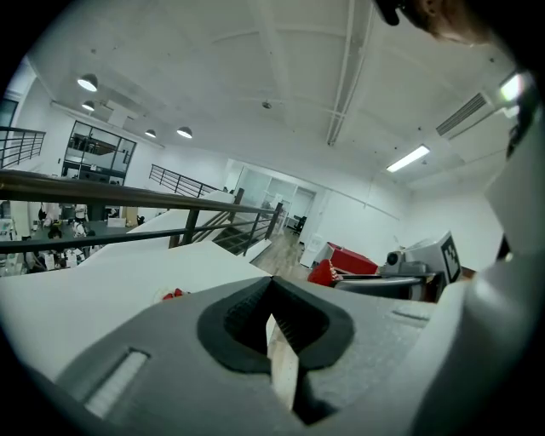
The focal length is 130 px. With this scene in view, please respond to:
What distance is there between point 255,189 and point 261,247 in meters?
3.41

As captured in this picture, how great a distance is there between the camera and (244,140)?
3.96m

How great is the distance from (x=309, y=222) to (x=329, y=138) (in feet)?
10.62

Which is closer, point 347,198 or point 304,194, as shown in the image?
point 347,198

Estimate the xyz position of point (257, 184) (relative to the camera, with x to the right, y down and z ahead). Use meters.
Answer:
(-0.671, -1.407, 5.777)

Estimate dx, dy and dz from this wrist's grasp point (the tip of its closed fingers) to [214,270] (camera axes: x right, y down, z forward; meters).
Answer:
(-0.296, 0.224, 0.467)

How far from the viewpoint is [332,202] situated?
346.0cm

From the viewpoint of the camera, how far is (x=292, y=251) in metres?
3.97

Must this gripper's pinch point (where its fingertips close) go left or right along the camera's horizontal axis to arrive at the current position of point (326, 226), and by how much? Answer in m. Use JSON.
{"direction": "right", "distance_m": 1.543}

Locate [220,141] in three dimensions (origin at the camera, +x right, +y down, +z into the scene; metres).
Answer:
(-1.913, -2.693, 4.158)

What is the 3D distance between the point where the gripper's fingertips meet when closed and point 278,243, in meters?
4.37

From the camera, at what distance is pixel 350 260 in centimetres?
251.8

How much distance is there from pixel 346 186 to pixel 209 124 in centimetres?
549.4

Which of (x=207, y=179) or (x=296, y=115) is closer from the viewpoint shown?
(x=296, y=115)

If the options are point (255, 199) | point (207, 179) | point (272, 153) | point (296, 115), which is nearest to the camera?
point (296, 115)

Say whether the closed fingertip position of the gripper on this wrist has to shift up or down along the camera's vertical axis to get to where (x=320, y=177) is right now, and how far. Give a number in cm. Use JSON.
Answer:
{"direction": "up", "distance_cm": 113.1}

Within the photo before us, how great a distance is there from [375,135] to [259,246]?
3827 mm

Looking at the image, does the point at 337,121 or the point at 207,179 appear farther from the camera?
the point at 207,179

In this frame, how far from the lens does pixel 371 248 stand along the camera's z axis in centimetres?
311.6

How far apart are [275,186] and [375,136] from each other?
14.111ft

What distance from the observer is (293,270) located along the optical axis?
267.5cm

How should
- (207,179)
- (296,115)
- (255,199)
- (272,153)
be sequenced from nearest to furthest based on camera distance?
(296,115) < (272,153) < (207,179) < (255,199)

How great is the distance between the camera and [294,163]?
3647 mm

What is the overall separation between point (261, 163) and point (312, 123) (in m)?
1.87

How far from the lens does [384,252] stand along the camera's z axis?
117.81 inches

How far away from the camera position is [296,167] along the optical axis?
363.1cm

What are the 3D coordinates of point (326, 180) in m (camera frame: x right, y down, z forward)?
(1.557, -0.974, 3.449)
